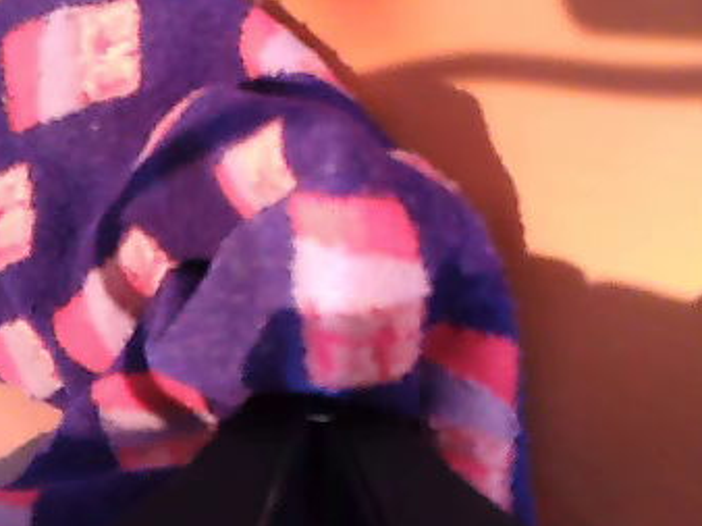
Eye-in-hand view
how far apart the spot at pixel (192, 383) and the spot at pixel (119, 88)
Use cm.
Answer: 5.0
how far apart the spot at pixel (171, 516) and the spot at pixel (433, 323)
Use cm.
Answer: 3.5
how far apart the spot at pixel (73, 208) and the spot at pixel (449, 329)
Use cm.
Answer: 5.9
depth check: the spot at pixel (73, 208) vs the spot at pixel (449, 329), which is farther
Answer: spot at pixel (73, 208)
Need depth of the spot at pixel (119, 88) from the camera. Use cm.
Answer: 13.1
If you measured from the camera, would the spot at pixel (171, 516) or the spot at pixel (227, 225) be closer?
Answer: spot at pixel (171, 516)
Need depth of the spot at pixel (433, 323) from the camera. Use cm.
Answer: 10.7
